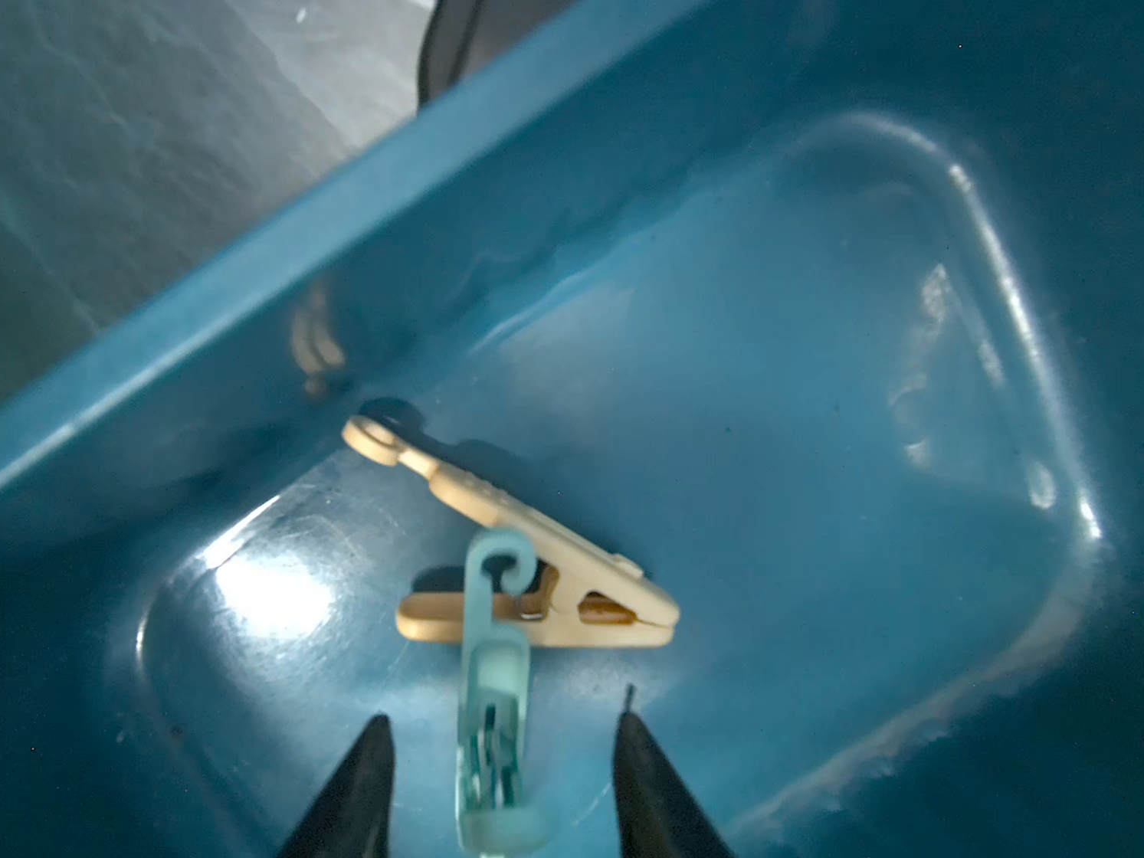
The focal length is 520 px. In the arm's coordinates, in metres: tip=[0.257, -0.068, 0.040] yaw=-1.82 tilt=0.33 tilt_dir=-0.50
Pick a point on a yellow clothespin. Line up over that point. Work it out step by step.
Yellow clothespin: pixel (594, 604)
Where the gripper would land: (504, 700)
Error right in the image ~ 0.019 m
Error up in the image ~ 0.017 m
Image right, in the arm's axes = (cos(yaw), sin(yaw)) = (cos(-1.82), sin(-1.82)) = (-0.247, -0.969)
Image up, in the arm's axes = (-sin(yaw), cos(yaw)) = (0.969, -0.247)
Move = error right * image right + error up * image up = 0.019 * (-0.247, -0.969) + 0.017 * (0.969, -0.247) = (0.012, -0.023) m
Goal = tip + move = (0.257, -0.068) + (0.012, -0.023) = (0.269, -0.091) m
Distance to move = sqrt(0.012**2 + (-0.023)**2) = 0.026 m
Lined up before moving (within 0.02 m)? 0.026 >= 0.02, so no
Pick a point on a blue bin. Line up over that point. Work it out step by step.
Blue bin: pixel (804, 282)
Where the gripper would land: (504, 700)
Error right in the image ~ 0.066 m
Error up in the image ~ 0.081 m
Image right, in the arm's axes = (cos(yaw), sin(yaw)) = (cos(-1.82), sin(-1.82)) = (-0.247, -0.969)
Image up, in the arm's axes = (-sin(yaw), cos(yaw)) = (0.969, -0.247)
Move = error right * image right + error up * image up = 0.066 * (-0.247, -0.969) + 0.081 * (0.969, -0.247) = (0.062, -0.084) m
Goal = tip + move = (0.257, -0.068) + (0.062, -0.084) = (0.319, -0.152) m
Distance to move = sqrt(0.062**2 + (-0.084)**2) = 0.104 m
Lined up before moving (within 0.02 m)? 0.104 >= 0.02, so no
